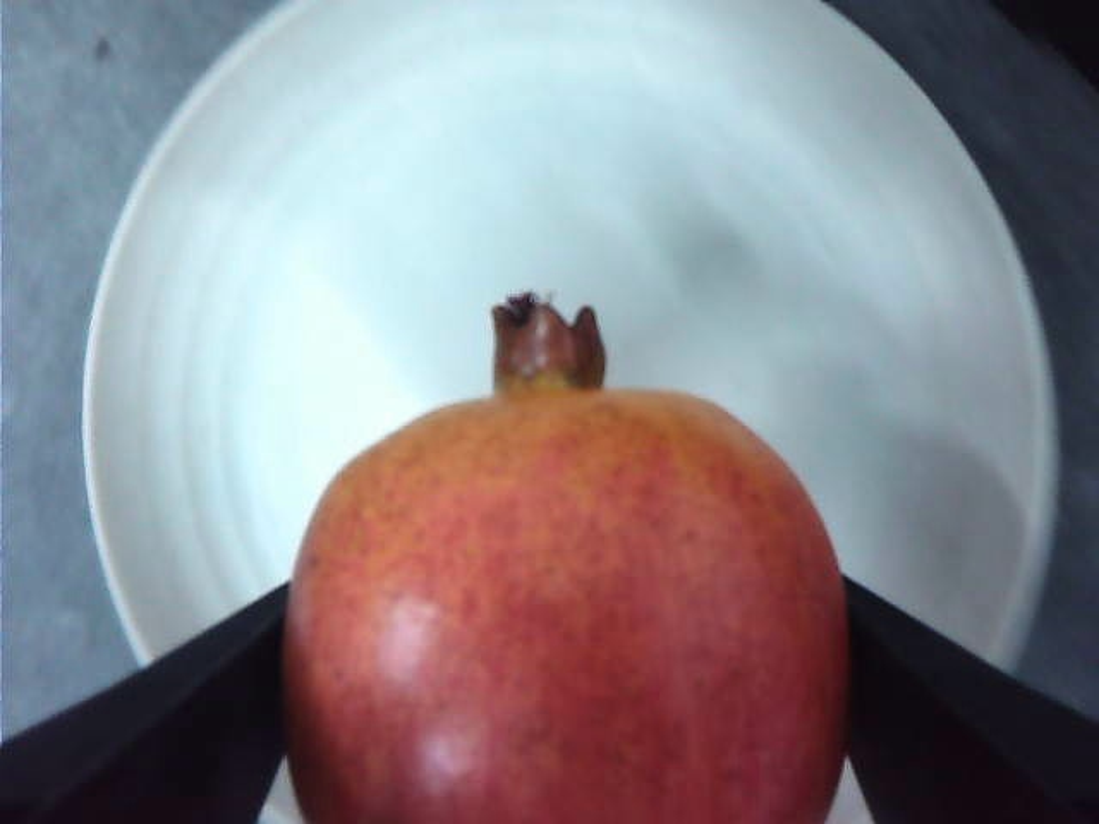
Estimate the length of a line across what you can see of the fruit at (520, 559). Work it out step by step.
True size ≈ 6.8 cm
Opposite edges: (297, 559), (835, 559)
Size in the image = 835 − 297 = 538 px
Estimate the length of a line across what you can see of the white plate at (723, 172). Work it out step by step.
True size ≈ 20.1 cm
Opposite edges: (93, 328), (1040, 331)
Size in the image = √((1040 − 93)² + (331 − 328)²) = 947 px
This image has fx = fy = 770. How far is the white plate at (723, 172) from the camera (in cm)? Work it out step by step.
Distance = focal length × true size / size in the image = 770 × 20.1 / 947 = 16.3 cm
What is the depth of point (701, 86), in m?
0.166
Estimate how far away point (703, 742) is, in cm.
7.9
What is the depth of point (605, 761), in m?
0.077
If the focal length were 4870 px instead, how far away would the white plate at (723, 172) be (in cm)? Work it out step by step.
Distance = focal length × true size / size in the image = 4870 × 20.1 / 947 = 103.4 cm
